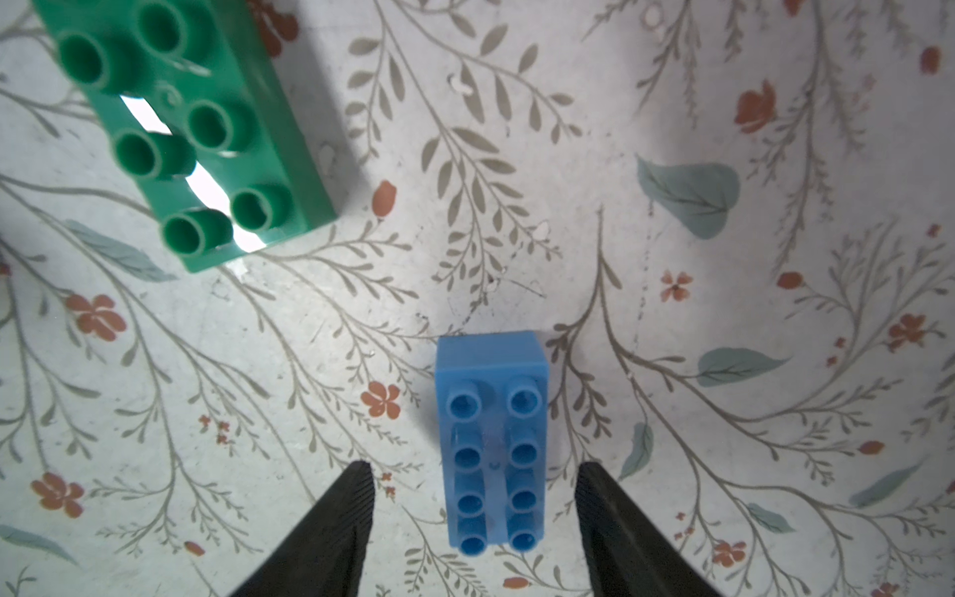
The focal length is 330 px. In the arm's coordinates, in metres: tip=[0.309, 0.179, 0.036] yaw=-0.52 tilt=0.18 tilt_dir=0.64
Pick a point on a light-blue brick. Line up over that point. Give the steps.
Light-blue brick: at (490, 439)
Spot straight below the gripper: (475, 477)
Gap right in the picture ~ 0.004 m
Gap up in the picture ~ 0.011 m
Picture right, in the arm's axes = (cos(yaw), sin(yaw)) = (cos(-0.52), sin(-0.52)) = (0.868, -0.497)
Picture up, in the arm's axes = (-sin(yaw), cos(yaw)) = (0.497, 0.868)
Move = gap right * picture right + gap up * picture up = 0.004 * (0.868, -0.497) + 0.011 * (0.497, 0.868) = (0.009, 0.008) m
Target = tip + move = (0.309, 0.179) + (0.009, 0.008) = (0.318, 0.187) m
Length of the move = sqrt(0.009**2 + 0.008**2) = 0.012 m
Lined up to begin with (within 0.02 m)? 0.012 < 0.02, so yes
